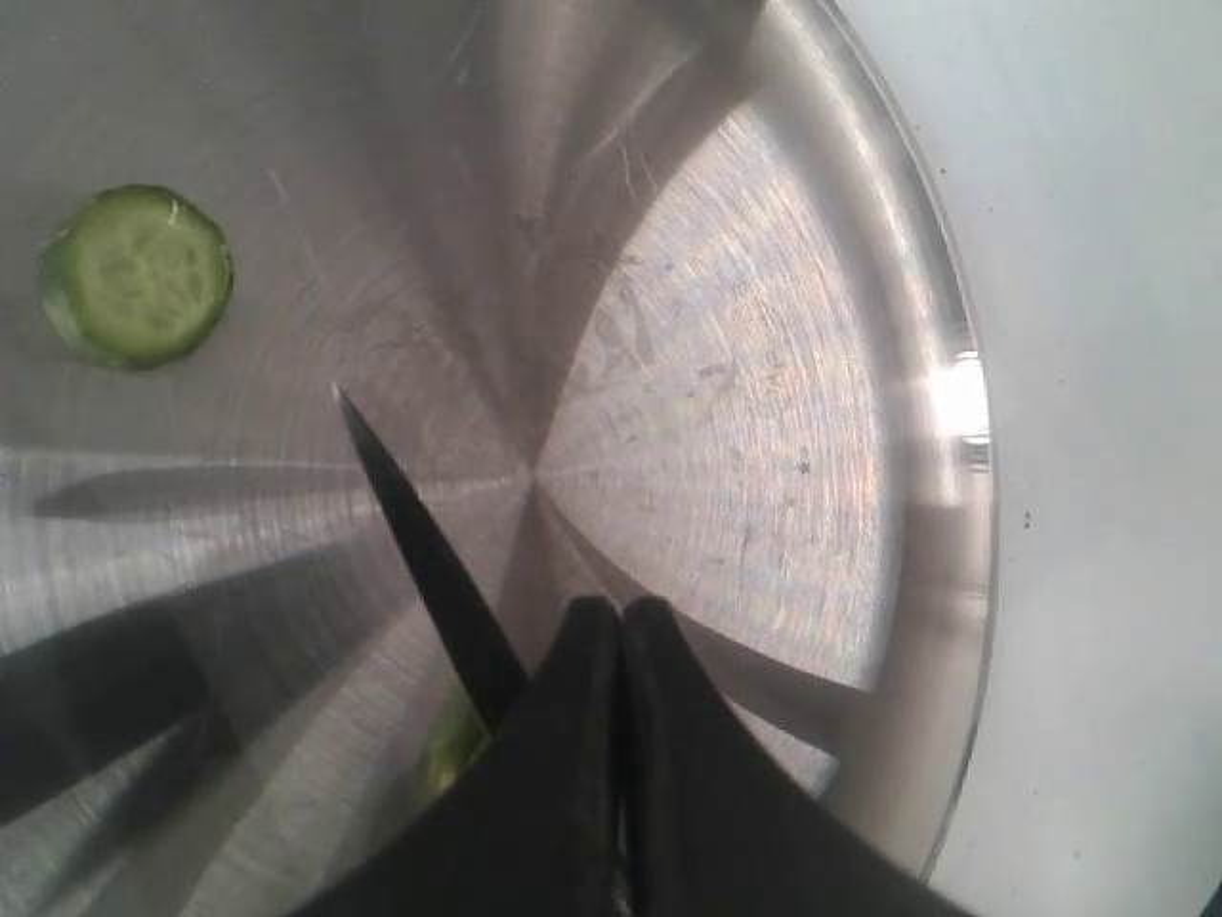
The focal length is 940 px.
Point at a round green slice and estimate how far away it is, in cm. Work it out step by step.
Position in the image: (138, 272)
Edge pixels: (74, 346), (201, 212)
Span in pixels = sqrt((201 - 74)^2 + (346 - 212)^2) = 185 px
True span: about 2.6 cm
Distance = focal length * true span / span in pixels = 940 * 2.6 / 185 = 13.2 cm
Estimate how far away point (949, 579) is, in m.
0.25
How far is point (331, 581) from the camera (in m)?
0.15
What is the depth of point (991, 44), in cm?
28.8
